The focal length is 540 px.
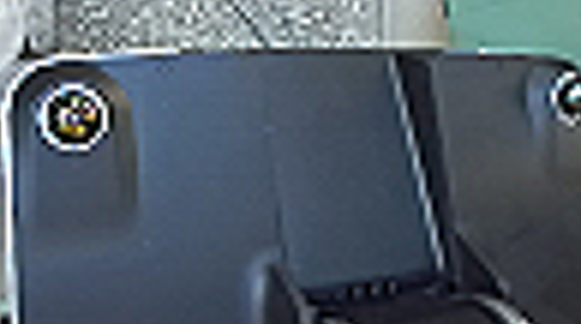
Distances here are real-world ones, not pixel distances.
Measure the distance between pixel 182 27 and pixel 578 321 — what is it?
1.999 feet

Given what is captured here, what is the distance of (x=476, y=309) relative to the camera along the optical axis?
466mm

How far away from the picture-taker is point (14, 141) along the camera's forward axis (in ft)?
1.32

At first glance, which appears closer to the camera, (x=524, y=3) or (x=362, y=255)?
(x=362, y=255)

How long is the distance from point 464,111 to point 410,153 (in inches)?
2.71

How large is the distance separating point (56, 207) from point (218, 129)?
15.5 cm

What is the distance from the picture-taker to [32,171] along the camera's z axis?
0.41 meters

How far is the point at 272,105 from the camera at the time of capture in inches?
20.73

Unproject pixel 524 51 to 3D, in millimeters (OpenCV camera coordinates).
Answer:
(322, -156, 800)

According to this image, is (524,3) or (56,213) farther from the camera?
(524,3)

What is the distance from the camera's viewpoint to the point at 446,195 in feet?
1.87

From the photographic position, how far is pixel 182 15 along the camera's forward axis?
0.79 m

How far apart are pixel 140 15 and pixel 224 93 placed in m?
0.34

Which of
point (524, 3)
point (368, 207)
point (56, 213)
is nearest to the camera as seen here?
point (56, 213)

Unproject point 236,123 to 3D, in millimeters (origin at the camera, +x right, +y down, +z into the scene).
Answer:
(-50, -36, 498)

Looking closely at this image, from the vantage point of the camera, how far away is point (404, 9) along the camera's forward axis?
95.9 centimetres

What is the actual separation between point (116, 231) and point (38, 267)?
0.07 meters

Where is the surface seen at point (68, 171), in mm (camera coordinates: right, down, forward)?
(-178, 7, 420)

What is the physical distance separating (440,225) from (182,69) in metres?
0.30

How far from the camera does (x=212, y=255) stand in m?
0.46

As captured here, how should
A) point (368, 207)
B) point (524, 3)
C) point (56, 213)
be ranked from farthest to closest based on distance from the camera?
point (524, 3)
point (368, 207)
point (56, 213)

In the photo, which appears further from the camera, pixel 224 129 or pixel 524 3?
pixel 524 3

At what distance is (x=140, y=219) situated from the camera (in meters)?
0.44
